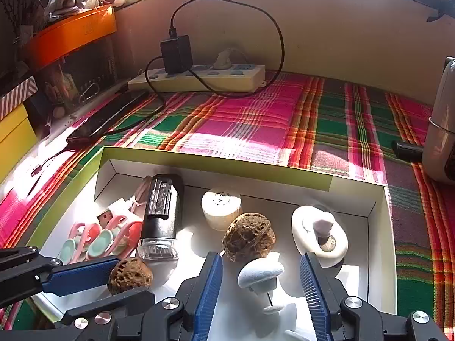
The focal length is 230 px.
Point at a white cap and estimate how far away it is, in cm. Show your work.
Position in the image: (221, 208)
Edge pixels: (207, 223), (229, 194)
Span in pixels = sqrt((229 - 207)^2 + (223 - 194)^2) = 36 px
True span: about 2.4 cm
Distance from the camera = focal length * true span / span in pixels = 230 * 2.4 / 36 = 15.3 cm
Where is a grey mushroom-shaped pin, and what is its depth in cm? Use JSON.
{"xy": [260, 275], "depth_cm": 11.5}
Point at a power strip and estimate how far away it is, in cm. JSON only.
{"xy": [235, 80], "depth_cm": 31.2}
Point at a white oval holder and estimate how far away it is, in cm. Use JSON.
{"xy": [319, 236], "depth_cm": 13.1}
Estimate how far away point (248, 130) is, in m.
0.248
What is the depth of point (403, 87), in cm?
33.7
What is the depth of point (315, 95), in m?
0.318
